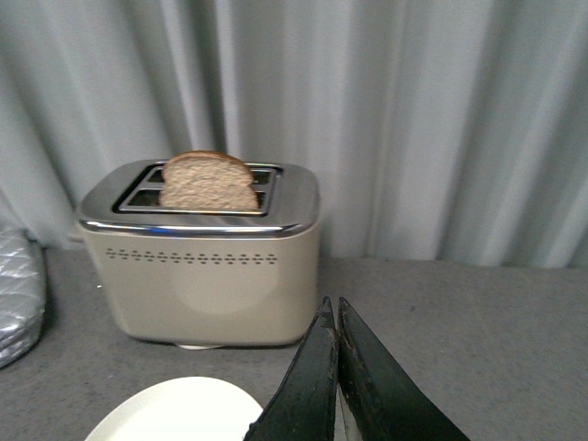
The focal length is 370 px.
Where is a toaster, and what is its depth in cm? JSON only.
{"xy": [207, 277], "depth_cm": 37.2}
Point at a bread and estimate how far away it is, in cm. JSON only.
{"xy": [200, 178], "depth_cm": 37.6}
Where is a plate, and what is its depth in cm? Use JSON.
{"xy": [190, 408], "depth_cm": 37.6}
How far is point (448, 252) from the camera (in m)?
0.64
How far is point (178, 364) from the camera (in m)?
0.43
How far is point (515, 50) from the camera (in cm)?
45.5
